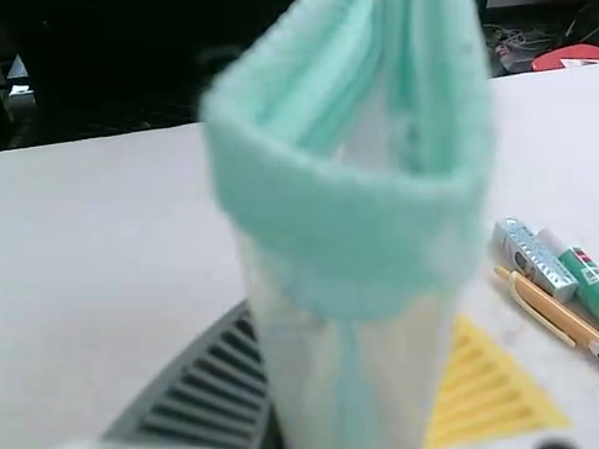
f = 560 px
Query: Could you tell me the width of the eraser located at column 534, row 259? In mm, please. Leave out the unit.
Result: 20
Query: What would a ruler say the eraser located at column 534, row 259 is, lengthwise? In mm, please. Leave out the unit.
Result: 62
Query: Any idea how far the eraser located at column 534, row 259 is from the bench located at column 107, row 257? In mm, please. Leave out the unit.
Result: 247
